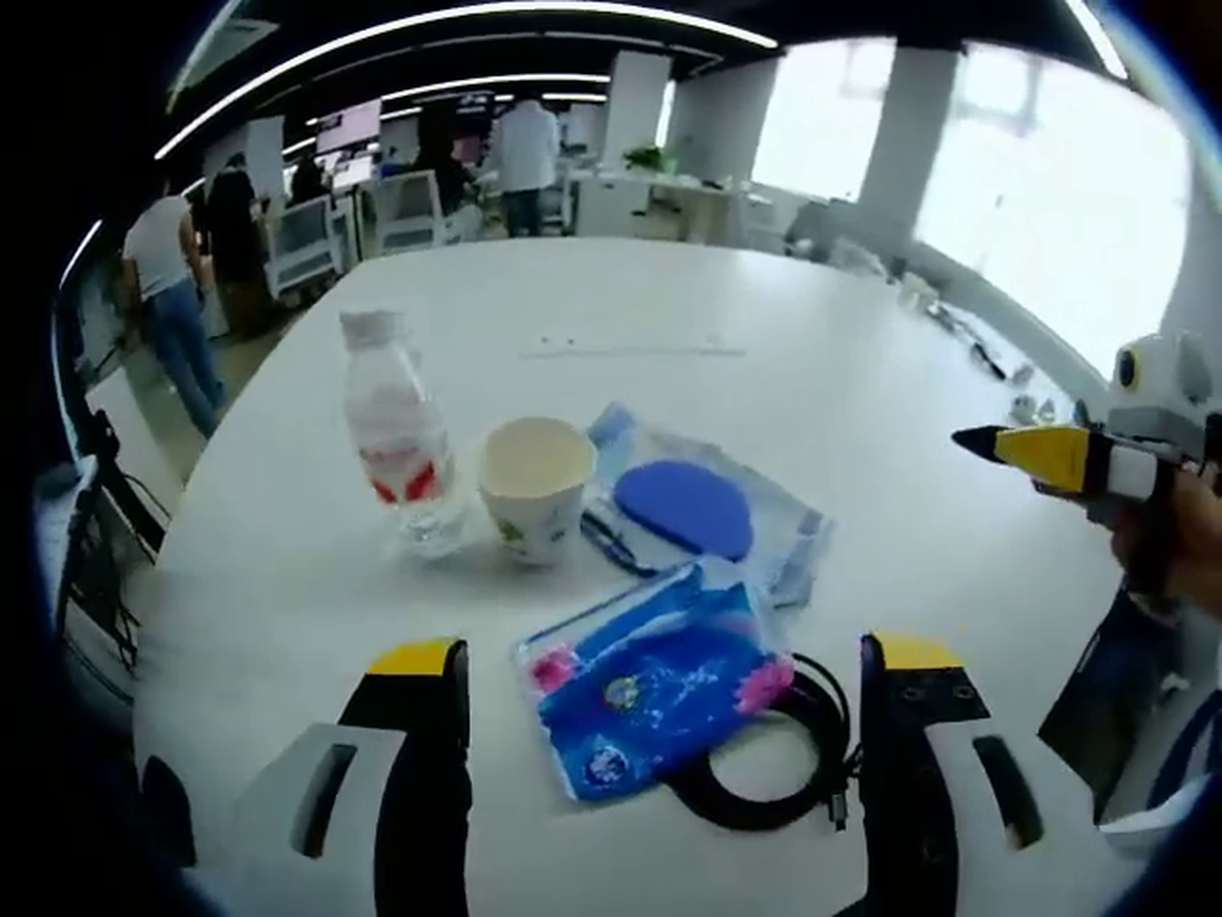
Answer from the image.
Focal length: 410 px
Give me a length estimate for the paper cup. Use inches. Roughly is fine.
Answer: 3 inches.
